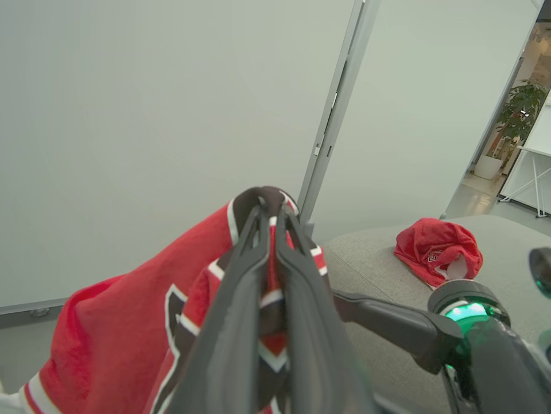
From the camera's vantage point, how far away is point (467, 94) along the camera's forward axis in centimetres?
111.8

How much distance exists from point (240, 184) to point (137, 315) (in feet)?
2.013

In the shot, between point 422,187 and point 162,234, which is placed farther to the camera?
point 422,187

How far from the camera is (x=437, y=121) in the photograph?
108.6cm

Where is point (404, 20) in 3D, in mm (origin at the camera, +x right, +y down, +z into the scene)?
(368, -528, 779)

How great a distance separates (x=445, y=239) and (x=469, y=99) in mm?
945

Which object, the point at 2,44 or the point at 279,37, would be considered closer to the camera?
the point at 2,44

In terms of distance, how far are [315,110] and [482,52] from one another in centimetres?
80.1

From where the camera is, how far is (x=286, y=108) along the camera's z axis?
2.323 ft

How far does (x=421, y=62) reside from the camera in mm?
892

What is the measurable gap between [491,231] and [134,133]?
103.5 centimetres

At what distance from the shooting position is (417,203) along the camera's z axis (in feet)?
4.243

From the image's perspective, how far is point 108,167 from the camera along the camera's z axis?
0.539 meters

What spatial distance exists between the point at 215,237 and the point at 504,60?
61.59 inches

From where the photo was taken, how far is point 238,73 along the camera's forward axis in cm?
59.7

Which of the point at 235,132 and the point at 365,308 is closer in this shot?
the point at 365,308

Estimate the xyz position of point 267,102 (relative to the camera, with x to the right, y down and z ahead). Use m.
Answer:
(-0.020, -0.254, 0.668)

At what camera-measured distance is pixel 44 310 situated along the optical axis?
63.8cm

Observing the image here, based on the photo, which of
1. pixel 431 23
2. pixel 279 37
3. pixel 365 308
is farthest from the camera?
pixel 431 23

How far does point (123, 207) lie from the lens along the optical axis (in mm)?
590

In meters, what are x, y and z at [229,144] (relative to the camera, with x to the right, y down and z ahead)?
(-0.110, -0.150, 0.664)

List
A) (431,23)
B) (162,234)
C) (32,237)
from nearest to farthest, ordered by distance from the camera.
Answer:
(32,237), (162,234), (431,23)

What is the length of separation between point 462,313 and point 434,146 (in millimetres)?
1175
